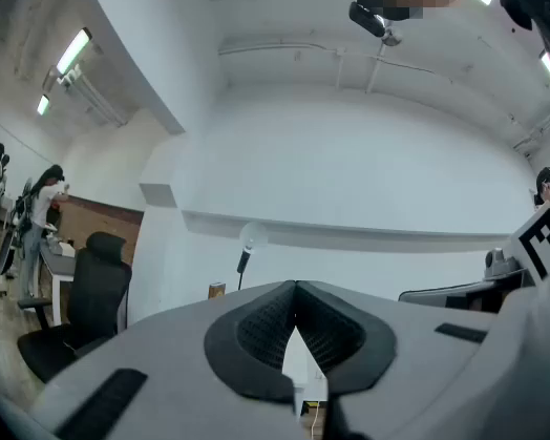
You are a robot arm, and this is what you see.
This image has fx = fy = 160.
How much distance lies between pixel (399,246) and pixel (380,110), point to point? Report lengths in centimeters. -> Just about 133.9cm.
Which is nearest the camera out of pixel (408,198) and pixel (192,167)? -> Should be pixel (408,198).
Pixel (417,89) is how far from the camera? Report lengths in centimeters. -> Roughly 99.1cm.
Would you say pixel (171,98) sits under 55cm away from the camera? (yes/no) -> no
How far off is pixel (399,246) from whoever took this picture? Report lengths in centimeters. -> Around 101.5cm.
